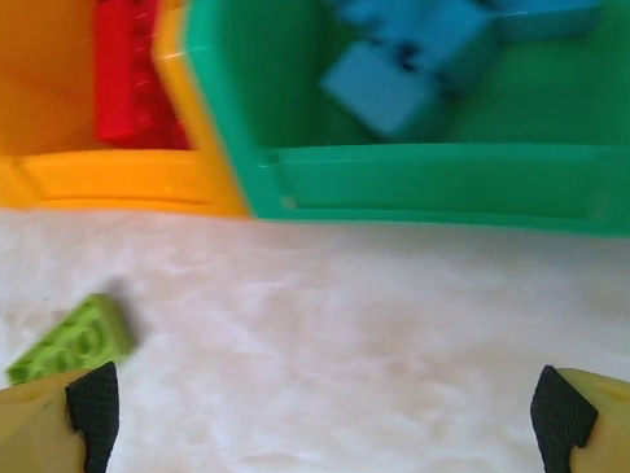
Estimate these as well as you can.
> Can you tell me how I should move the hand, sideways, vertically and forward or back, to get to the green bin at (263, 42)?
Left by 2 cm, up by 5 cm, forward by 9 cm.
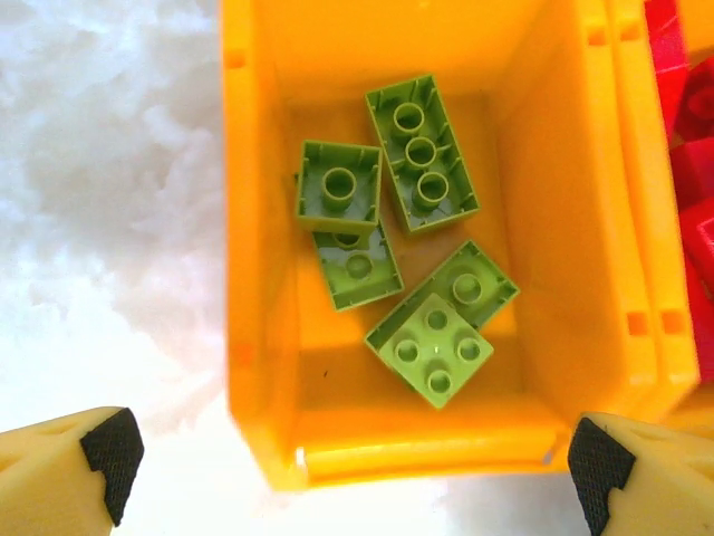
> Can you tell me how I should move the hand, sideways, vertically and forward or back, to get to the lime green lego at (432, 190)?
Right by 3 cm, up by 2 cm, forward by 12 cm.
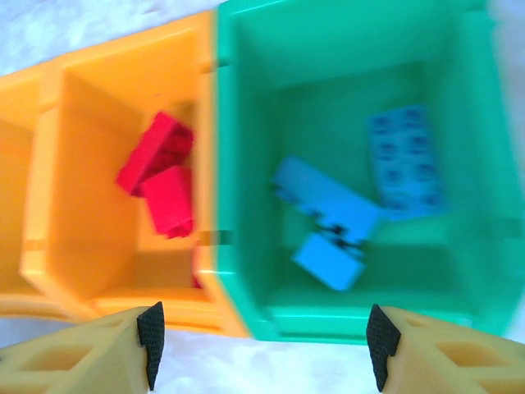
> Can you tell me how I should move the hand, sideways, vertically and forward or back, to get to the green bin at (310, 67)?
Right by 3 cm, up by 6 cm, forward by 16 cm.
